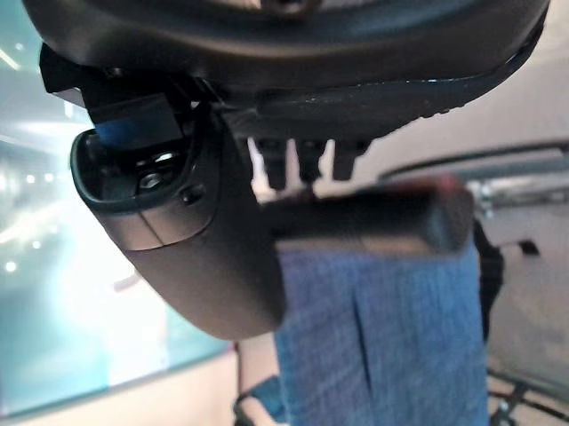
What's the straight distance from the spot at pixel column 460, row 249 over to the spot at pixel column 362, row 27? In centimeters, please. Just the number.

7.0

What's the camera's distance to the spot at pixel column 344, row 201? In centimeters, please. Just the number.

10.7

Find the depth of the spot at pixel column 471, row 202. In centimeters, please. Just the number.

8.6

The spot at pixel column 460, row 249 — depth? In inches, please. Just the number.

3.3

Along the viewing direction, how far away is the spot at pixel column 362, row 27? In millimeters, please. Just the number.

44

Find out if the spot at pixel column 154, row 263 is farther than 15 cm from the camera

No

